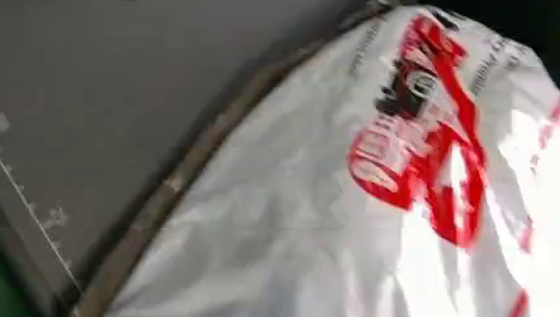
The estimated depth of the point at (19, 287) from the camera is 230mm.
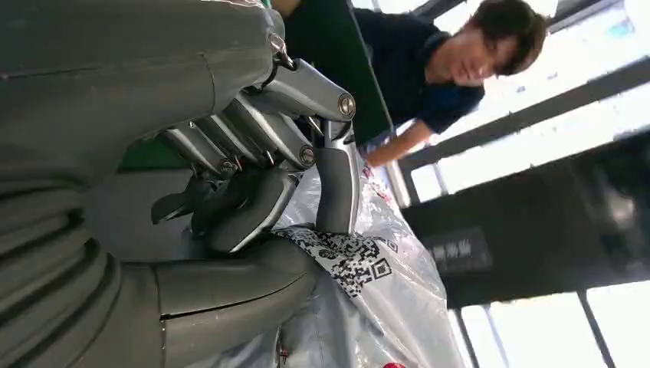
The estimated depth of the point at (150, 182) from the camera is 388mm.
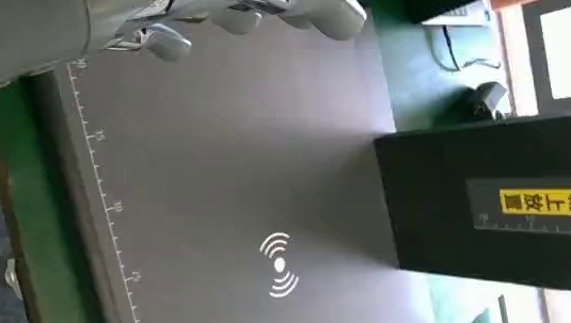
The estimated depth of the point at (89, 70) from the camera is 284mm.
